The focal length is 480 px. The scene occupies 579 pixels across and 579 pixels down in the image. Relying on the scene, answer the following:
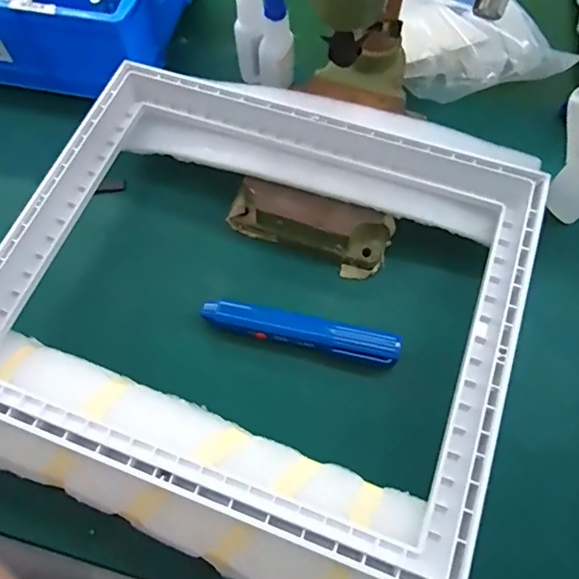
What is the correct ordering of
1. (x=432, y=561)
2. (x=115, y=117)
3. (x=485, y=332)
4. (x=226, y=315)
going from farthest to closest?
(x=115, y=117) > (x=226, y=315) > (x=485, y=332) > (x=432, y=561)

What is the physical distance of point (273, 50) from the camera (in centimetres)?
40.7

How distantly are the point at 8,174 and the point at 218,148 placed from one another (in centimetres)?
22.7

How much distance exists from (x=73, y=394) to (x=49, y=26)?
291 mm

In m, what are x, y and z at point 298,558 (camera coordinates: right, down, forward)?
(0.005, 0.148, 0.256)

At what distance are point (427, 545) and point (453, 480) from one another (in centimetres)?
3.8

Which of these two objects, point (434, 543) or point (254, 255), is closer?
point (434, 543)

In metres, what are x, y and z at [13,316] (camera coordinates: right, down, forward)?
(-0.184, 0.019, 0.311)

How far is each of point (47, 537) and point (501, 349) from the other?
1.013 feet

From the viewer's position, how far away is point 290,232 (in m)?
0.37

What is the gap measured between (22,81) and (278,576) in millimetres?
469

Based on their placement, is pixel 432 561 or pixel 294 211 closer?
pixel 432 561

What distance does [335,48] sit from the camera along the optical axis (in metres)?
0.30

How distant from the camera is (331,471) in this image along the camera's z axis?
278 mm

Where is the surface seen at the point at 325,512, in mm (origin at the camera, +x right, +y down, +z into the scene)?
(20, 125, 262)

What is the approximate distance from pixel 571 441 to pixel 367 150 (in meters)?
0.26

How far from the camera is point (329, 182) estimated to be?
0.37 metres

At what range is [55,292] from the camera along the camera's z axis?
362 mm

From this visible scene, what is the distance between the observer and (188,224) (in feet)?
1.30

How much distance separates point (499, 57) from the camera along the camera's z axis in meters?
0.45

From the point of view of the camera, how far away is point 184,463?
0.27 metres

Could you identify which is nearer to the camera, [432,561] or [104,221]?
[432,561]

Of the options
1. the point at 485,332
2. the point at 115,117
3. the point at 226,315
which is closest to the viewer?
the point at 485,332
